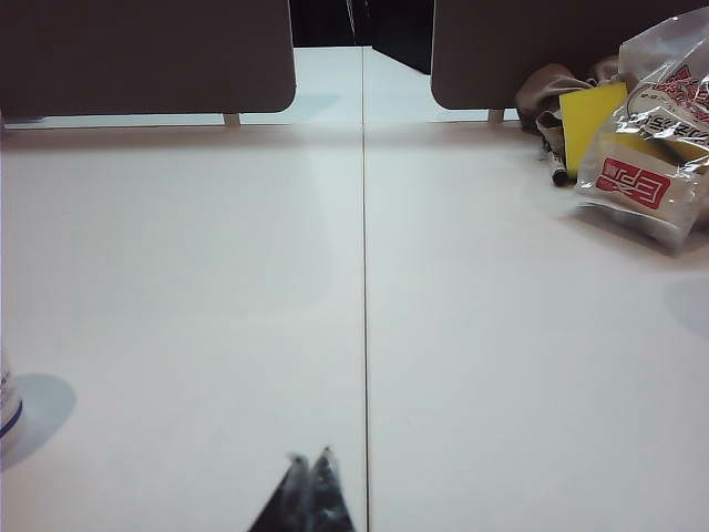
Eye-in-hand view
What is the current distance between the fingertips and the white cup at [7, 405]?
25.7 centimetres.
